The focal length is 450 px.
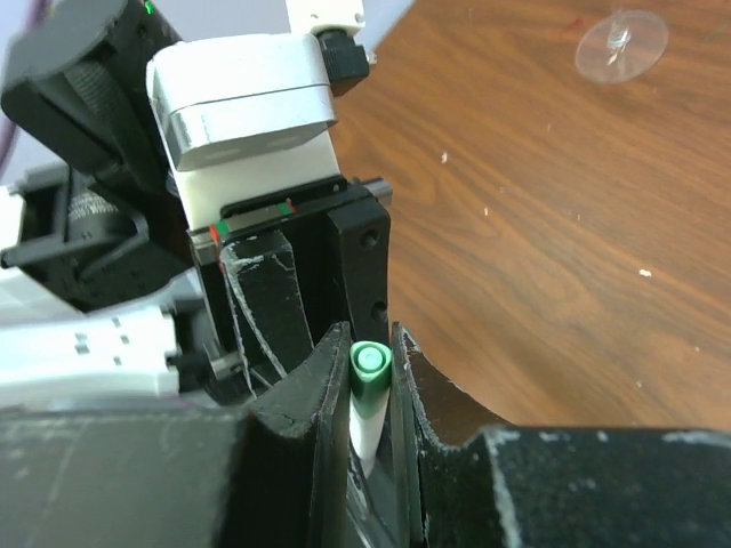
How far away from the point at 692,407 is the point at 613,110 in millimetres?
266

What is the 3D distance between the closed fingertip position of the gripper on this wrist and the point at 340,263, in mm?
32

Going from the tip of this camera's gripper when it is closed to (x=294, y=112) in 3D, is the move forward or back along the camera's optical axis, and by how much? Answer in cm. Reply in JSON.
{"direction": "back", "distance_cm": 3.4}

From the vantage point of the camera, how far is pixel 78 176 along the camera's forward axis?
0.234 m

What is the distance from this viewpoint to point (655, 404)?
32.5 cm

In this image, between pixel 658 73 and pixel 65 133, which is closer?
pixel 65 133

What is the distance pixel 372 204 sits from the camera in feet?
0.562

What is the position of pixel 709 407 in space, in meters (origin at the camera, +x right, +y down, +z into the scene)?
(0.233, 0.088, 0.309)

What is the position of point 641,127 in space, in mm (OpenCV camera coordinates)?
(236, -136, 394)

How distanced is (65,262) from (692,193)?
436mm

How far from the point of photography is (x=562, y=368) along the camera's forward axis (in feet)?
1.196

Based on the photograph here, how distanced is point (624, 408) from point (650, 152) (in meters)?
0.218

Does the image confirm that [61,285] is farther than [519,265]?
No

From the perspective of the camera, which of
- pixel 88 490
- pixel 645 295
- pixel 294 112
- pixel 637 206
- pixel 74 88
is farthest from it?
pixel 637 206

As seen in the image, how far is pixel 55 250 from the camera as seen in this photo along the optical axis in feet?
0.714

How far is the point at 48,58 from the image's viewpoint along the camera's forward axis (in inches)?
6.23

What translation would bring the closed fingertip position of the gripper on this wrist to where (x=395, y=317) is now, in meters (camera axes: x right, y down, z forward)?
(0.023, 0.020, 0.310)

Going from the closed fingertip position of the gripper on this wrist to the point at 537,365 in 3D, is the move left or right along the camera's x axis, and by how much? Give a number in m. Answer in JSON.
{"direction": "right", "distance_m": 0.138}

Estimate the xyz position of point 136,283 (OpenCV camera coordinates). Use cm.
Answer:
(-12.9, 0.1, 24.2)

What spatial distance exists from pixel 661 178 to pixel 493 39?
25.8 cm

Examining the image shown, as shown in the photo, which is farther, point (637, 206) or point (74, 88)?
point (637, 206)

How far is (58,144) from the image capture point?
18.2 cm

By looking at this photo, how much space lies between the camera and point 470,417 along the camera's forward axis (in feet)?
0.254

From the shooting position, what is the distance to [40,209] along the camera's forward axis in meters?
0.241

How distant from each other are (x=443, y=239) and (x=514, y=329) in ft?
0.392

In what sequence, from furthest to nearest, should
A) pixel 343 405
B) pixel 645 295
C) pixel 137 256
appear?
pixel 645 295
pixel 137 256
pixel 343 405

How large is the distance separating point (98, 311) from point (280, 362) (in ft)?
0.494
